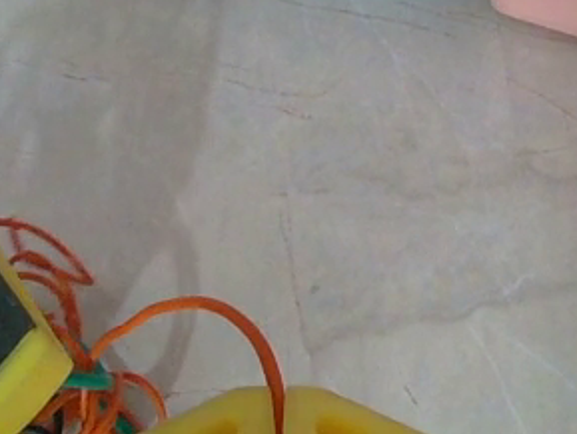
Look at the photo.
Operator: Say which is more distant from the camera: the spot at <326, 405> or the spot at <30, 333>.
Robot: spot at <30, 333>
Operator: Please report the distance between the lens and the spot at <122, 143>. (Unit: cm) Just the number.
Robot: 22.5
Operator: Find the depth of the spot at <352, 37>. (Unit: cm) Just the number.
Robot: 22.3
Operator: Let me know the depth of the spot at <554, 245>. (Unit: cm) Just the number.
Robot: 19.0
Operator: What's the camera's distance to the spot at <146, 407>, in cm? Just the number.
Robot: 19.5
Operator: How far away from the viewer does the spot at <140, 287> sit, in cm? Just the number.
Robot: 20.7
